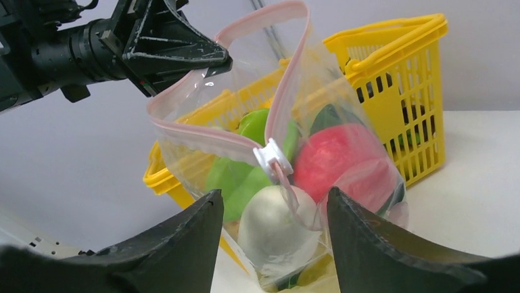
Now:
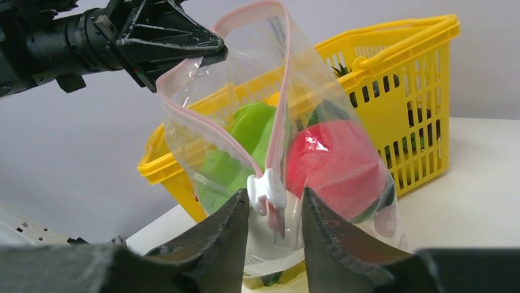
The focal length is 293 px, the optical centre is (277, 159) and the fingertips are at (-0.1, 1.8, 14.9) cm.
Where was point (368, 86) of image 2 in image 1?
[362, 87]
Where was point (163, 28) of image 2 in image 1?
[168, 39]
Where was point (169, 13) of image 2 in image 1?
[172, 22]
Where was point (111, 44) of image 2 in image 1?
[117, 58]
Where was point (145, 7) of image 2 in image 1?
[148, 18]
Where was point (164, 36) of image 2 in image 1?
[169, 48]
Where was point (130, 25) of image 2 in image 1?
[135, 38]
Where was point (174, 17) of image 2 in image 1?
[177, 27]
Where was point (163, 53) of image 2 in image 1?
[169, 66]
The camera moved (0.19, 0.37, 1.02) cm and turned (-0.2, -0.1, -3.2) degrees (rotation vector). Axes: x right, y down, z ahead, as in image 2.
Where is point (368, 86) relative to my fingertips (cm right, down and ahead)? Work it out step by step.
Same point in image 1: (362, 87)
Lens distortion: small
With the camera's turn undone = (362, 87) rotated by (0.2, 0.1, 3.2) degrees = (367, 91)
Disparity in y = 91 - 86 = 5 px, too small to triangulate
Depth by eye ~ 36.6 cm
Right of the camera = (x - centre x) * depth / focal length = (368 - 277) * 36.6 / 293 = 11.4 cm
Down from the camera = (y - centre y) * depth / focal length = (86 - 159) * 36.6 / 293 = -9.1 cm
From the fingertips = (right, down, depth) - fingertips = (11.4, -9.1, 36.6) - (-0.1, 1.8, 14.9) = (11.5, -10.9, 21.7) cm
Between the fingers? no
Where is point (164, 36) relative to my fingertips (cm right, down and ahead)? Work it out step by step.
Same point in image 1: (169, 48)
Lens distortion: too large to triangulate
Depth by eye ~ 25.1 cm
Right of the camera = (x - centre x) * depth / focal length = (164 - 277) * 25.1 / 293 = -9.7 cm
Down from the camera = (y - centre y) * depth / focal length = (36 - 159) * 25.1 / 293 = -10.5 cm
From the fingertips = (right, down, depth) - fingertips = (-9.7, -10.5, 25.1) - (-0.1, 1.8, 14.9) = (-9.6, -12.3, 10.2) cm
Between the fingers? no
